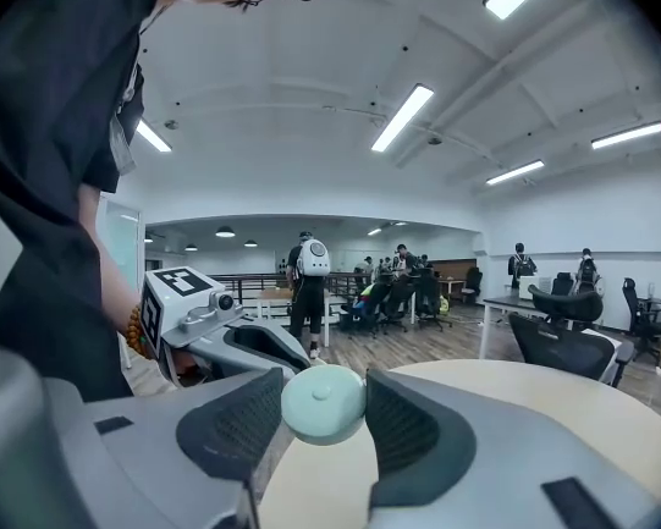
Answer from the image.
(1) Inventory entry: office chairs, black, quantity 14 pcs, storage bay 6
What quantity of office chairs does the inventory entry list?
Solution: 14 pcs
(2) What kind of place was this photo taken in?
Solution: It was taken in a large indoor office or workshop space with white walls and a wood-look floor.
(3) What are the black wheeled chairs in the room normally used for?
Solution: They are used for sitting on, usually while working at a desk.
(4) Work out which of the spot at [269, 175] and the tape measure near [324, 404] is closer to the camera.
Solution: tape measure near [324, 404]
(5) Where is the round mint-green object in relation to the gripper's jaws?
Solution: Between the two jaws
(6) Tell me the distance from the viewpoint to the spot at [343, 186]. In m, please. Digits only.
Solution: 3.53
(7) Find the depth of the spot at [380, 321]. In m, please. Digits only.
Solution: 3.11
